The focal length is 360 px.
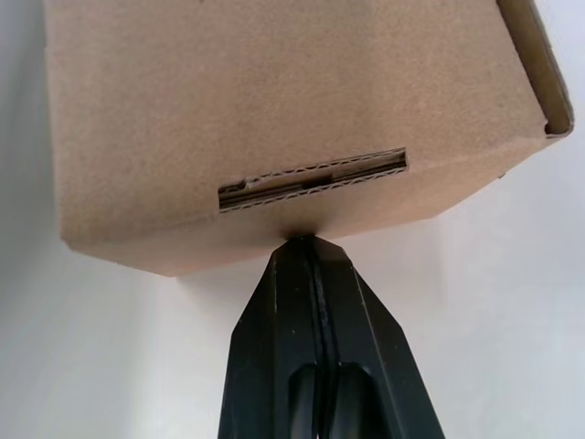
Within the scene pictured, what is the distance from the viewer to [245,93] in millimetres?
62

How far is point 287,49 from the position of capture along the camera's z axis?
65mm

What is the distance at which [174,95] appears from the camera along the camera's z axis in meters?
0.06

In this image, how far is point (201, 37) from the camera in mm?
63

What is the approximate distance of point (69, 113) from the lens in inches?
2.31

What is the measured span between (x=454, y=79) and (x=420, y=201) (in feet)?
0.10

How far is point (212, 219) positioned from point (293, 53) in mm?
33

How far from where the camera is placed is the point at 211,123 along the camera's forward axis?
60 mm

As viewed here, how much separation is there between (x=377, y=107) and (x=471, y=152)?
2.0 centimetres

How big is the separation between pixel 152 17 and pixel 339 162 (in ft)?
0.14

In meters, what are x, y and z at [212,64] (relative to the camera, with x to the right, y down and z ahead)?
(-0.013, -0.027, 0.062)

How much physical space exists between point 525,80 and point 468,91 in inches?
0.55

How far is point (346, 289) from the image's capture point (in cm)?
6.7

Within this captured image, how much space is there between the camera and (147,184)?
57 mm

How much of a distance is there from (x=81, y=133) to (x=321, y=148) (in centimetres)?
3.9

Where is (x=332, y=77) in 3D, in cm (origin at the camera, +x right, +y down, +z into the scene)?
(0.8, -2.5, 6.5)

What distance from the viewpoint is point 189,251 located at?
8.2 cm

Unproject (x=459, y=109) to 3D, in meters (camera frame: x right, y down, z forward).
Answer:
(0.033, -0.021, 0.069)
